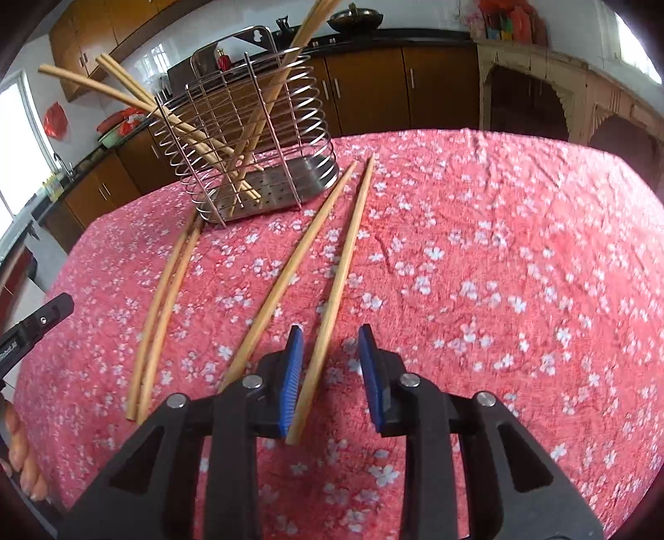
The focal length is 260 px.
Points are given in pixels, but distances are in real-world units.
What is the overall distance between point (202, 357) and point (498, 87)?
59.94 inches

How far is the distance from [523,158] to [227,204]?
337mm

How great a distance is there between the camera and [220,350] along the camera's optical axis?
0.142 m

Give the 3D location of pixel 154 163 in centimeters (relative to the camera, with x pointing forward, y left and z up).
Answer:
(128.7, 117.4, 71.7)

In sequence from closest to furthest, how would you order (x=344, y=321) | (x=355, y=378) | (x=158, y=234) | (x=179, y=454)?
(x=179, y=454) → (x=355, y=378) → (x=344, y=321) → (x=158, y=234)

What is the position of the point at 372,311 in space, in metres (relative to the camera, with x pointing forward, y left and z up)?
(0.140, -0.023, -0.023)

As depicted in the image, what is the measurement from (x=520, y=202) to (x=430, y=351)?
164 millimetres

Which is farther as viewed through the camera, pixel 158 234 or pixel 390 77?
pixel 390 77

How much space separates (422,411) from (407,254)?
113 mm

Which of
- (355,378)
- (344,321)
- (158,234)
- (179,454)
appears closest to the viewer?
(179,454)

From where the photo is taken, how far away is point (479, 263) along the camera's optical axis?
0.144 meters

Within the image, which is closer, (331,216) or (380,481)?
(380,481)

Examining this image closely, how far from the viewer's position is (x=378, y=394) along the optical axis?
0.240ft

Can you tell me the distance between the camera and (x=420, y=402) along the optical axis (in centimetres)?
6.6

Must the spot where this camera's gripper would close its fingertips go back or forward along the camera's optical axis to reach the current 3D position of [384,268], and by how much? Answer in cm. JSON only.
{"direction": "forward", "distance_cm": 2.8}

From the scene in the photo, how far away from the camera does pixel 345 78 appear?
3.229 feet

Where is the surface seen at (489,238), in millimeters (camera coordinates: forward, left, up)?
(155, -113, 23)

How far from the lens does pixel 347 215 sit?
0.197 meters

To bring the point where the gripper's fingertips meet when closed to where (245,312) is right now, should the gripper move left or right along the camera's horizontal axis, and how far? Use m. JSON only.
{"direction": "left", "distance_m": 0.056}

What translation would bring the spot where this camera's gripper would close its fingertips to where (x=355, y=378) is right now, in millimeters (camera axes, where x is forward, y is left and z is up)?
(-12, -11, -16)

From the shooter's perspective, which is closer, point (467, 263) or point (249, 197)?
point (467, 263)

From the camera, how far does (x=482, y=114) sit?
970mm

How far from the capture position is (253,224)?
218 millimetres

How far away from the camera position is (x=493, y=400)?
0.202 ft

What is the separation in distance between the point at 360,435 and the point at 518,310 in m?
0.109

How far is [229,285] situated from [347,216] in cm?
10.4

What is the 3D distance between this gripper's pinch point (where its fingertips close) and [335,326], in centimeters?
1.1
